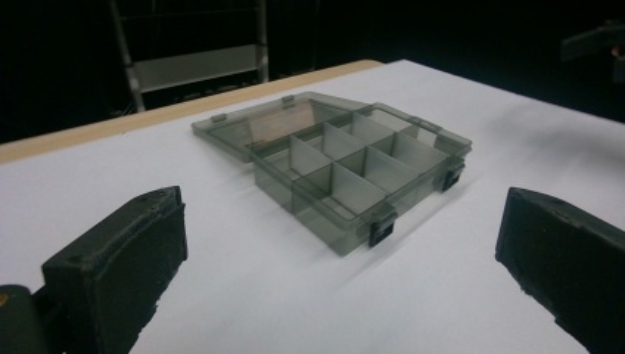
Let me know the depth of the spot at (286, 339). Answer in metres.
about 0.205 metres
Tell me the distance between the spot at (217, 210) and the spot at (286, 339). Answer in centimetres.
about 13.8 centimetres
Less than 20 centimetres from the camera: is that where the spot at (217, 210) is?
no
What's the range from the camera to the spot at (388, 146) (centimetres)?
about 35.1 centimetres
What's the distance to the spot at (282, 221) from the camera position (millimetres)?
about 290 millimetres
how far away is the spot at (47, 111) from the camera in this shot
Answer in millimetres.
about 1217 millimetres
